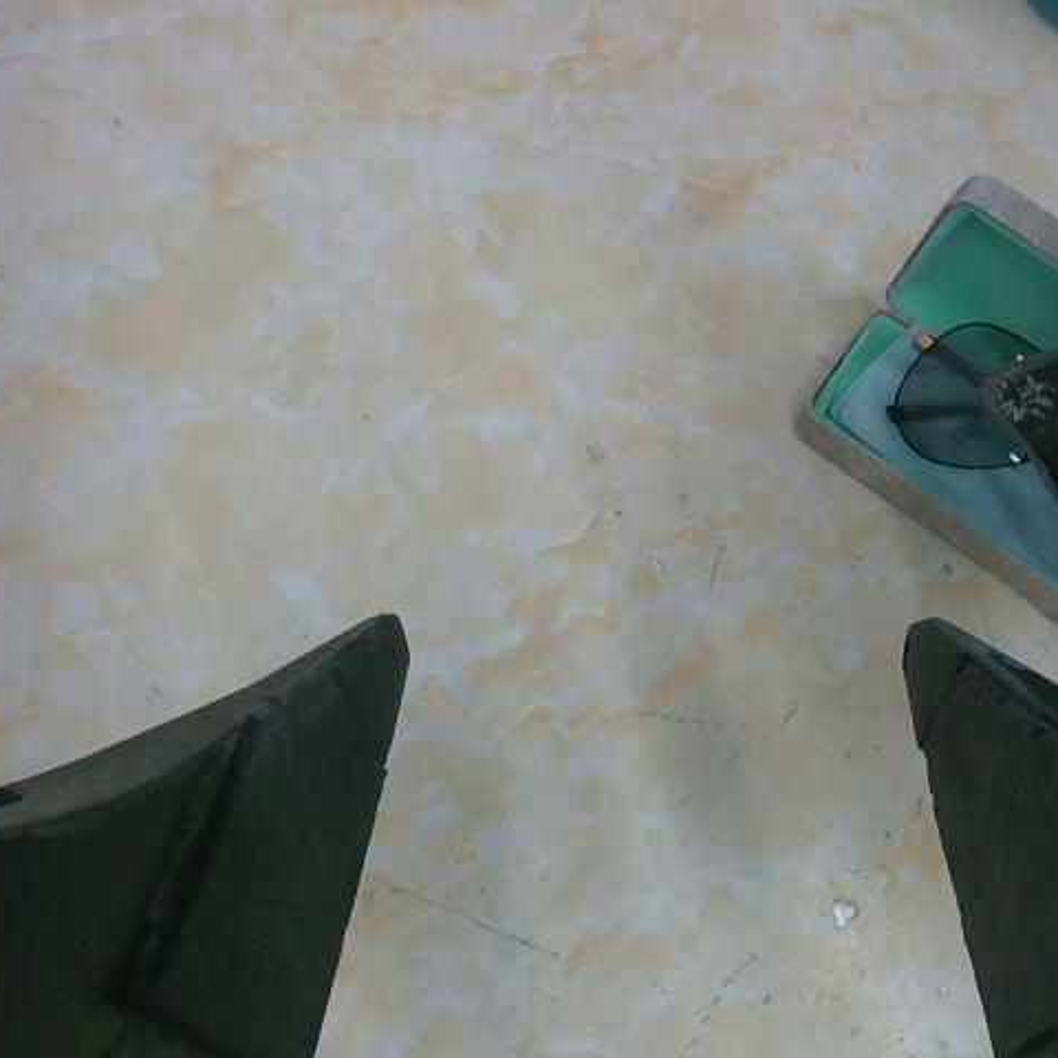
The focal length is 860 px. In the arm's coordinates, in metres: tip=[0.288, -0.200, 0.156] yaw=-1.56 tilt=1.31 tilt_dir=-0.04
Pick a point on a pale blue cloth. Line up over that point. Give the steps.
Pale blue cloth: pixel (1019, 512)
Going straight down, the gripper lands at: (579, 770)
Offset right in the picture ≈ 0.159 m
Offset up in the picture ≈ 0.096 m
Picture right, in the arm's axes = (cos(yaw), sin(yaw)) = (cos(-1.56), sin(-1.56)) = (0.011, -1.000)
Picture up, in the arm's axes = (-sin(yaw), cos(yaw)) = (1.000, 0.011)
Move = offset right × picture right + offset up × picture up = 0.159 × (0.011, -1.000) + 0.096 × (1.000, 0.011) = (0.098, -0.158) m
Target = tip + move = (0.288, -0.200) + (0.098, -0.158) = (0.386, -0.358) m
Length of the move = √(0.098² + (-0.158)²) = 0.186 m
Lined up before the move (within 0.02 m)? 0.186 ≥ 0.02, so no
